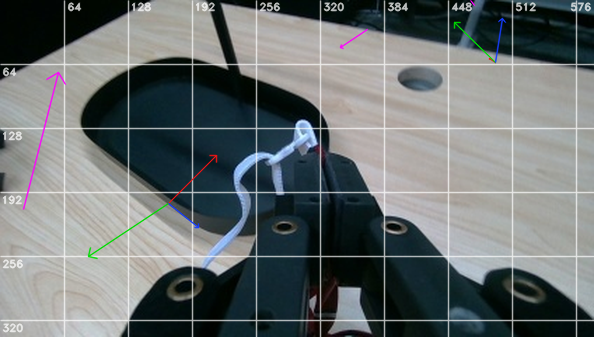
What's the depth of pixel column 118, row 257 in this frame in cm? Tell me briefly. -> 24.5 centimeters or so.
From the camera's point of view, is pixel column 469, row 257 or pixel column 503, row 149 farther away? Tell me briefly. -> Pixel column 503, row 149 sits farther back.
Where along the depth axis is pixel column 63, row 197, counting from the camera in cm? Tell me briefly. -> Roughly 29.5 centimeters from the viewpoint.
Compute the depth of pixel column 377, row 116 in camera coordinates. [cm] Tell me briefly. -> About 32.0 centimeters from the camera.
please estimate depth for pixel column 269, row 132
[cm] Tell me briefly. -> It's about 31.7 centimeters away.
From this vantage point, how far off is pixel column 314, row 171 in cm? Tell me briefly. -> Depth: 9.6 centimeters.
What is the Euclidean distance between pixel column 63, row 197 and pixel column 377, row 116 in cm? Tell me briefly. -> 32.4 centimeters or so.
